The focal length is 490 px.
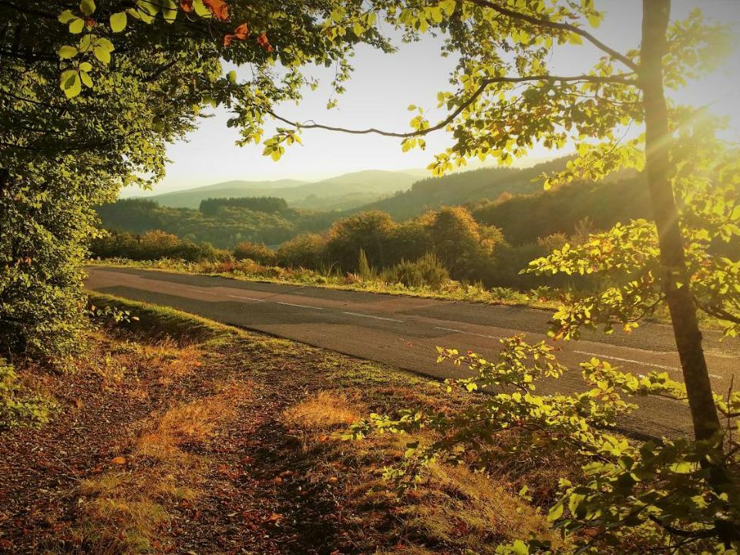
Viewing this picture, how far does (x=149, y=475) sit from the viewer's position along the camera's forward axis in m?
4.98

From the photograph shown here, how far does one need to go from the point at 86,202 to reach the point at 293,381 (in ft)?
13.7

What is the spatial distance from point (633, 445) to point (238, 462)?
4182 mm

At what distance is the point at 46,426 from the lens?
616 cm

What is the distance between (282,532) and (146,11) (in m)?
4.00

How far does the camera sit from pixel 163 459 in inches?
210

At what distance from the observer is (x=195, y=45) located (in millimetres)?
5321

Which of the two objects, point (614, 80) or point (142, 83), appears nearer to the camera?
point (614, 80)

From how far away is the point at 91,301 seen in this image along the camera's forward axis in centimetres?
1530

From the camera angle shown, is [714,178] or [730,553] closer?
[730,553]

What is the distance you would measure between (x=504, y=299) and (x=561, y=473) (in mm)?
10179

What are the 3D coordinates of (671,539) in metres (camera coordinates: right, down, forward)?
(1.37, 1.20, 2.27)

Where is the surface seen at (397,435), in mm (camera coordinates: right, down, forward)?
(323, 1866, 5832)

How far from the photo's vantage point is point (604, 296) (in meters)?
2.73

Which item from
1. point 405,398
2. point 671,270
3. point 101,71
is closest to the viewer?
point 671,270

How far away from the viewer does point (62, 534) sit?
156 inches

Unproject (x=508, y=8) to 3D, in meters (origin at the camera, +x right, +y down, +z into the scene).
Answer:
(0.63, -1.23, 2.26)

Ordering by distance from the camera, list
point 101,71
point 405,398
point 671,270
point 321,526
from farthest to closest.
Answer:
1. point 405,398
2. point 101,71
3. point 321,526
4. point 671,270

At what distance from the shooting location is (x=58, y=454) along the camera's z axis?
218 inches

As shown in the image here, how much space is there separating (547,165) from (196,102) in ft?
214

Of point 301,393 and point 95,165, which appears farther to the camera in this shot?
point 301,393

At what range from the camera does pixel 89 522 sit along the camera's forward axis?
162 inches

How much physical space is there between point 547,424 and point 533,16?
196 cm
